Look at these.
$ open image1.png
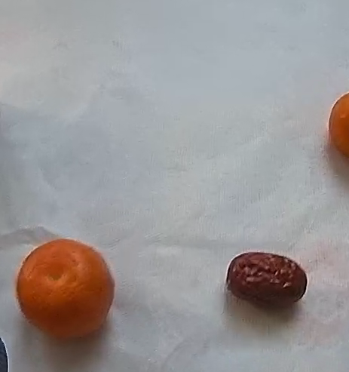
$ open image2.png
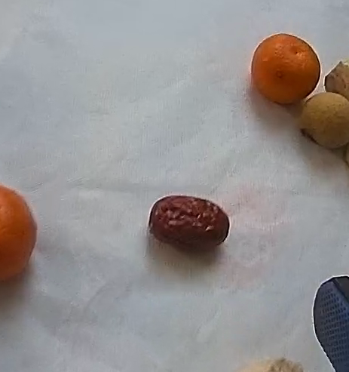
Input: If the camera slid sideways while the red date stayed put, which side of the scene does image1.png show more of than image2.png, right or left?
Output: left
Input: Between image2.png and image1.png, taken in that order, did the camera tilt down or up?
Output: up
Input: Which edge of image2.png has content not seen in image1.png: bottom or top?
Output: bottom
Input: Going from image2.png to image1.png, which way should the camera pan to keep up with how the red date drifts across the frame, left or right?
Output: right
